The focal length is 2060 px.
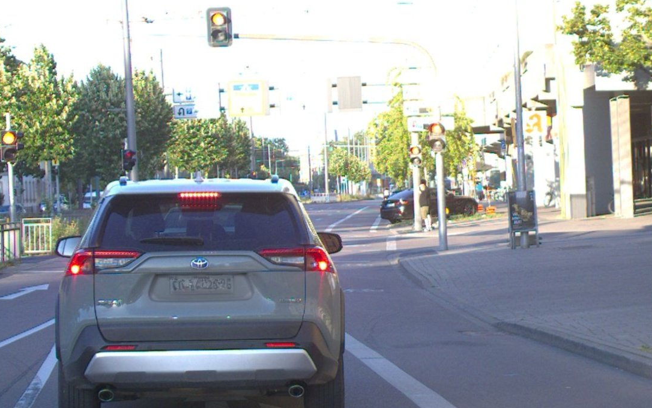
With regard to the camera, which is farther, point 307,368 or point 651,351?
point 651,351

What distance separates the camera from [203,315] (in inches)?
487

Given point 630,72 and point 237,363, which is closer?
point 237,363

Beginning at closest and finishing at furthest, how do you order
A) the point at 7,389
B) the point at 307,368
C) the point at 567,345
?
1. the point at 307,368
2. the point at 7,389
3. the point at 567,345

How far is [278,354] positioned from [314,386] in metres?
0.30

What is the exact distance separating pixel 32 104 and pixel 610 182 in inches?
977

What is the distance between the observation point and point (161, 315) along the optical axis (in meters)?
12.3

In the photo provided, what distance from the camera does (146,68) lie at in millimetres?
77814

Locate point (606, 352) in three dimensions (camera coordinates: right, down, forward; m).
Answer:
(2.61, 1.37, 19.08)

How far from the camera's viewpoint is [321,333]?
40.8ft

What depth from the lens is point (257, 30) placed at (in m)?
49.6

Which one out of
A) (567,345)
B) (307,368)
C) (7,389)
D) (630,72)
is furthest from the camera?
(630,72)

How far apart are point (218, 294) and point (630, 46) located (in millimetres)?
55066

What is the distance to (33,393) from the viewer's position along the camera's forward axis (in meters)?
16.5

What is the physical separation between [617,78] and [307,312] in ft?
190

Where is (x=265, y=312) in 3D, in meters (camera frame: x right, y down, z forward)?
(-0.36, 0.65, 12.38)

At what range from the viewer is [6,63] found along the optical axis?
58.5m

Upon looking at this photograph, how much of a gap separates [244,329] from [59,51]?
186 ft

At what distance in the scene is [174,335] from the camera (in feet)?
40.5

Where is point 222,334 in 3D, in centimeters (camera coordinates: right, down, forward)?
(-62, 78, 1234)

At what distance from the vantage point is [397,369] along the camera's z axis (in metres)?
18.4

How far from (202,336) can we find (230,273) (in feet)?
1.36
